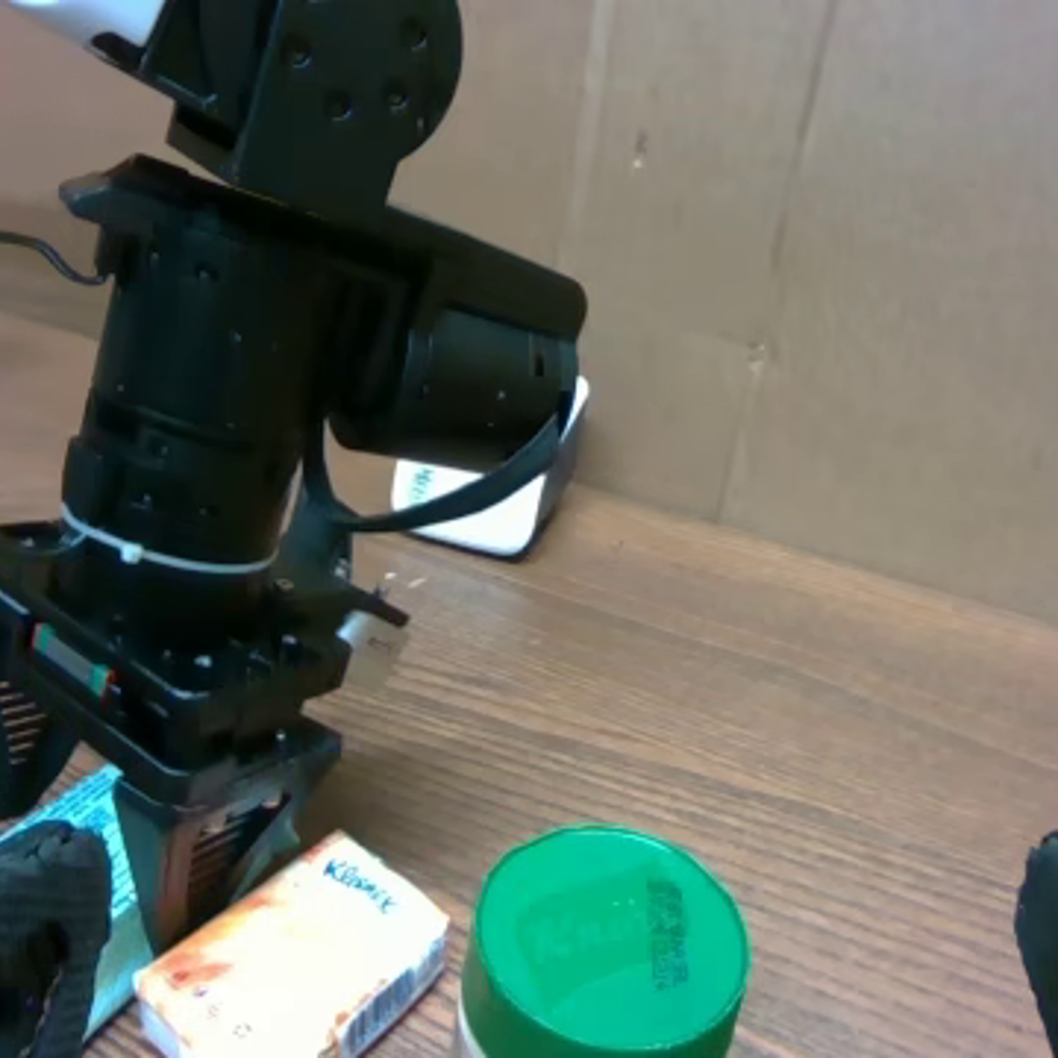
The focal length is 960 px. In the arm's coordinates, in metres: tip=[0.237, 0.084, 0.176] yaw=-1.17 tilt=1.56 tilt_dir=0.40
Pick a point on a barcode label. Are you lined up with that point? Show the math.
Barcode label: pixel (395, 997)
Going straight down, the gripper lands: below the image
Gap right in the image ≈ -0.027 m
Gap up in the image ≈ 0.120 m
Image right, in the arm's axes = (cos(yaw), sin(yaw)) = (cos(-1.17), sin(-1.17)) = (0.390, -0.921)
Image up, in the arm's axes = (-sin(yaw), cos(yaw)) = (0.921, 0.390)
Move = gap right × image right + gap up × image up = -0.027 × (0.390, -0.921) + 0.120 × (0.921, 0.390) = (0.100, 0.072) m
Target = tip + move = (0.237, 0.084) + (0.100, 0.072) = (0.337, 0.156) m
Length of the move = √(0.100² + 0.072²) = 0.123 m
Lined up (within 0.02 m)? 0.123 ≥ 0.02, so no
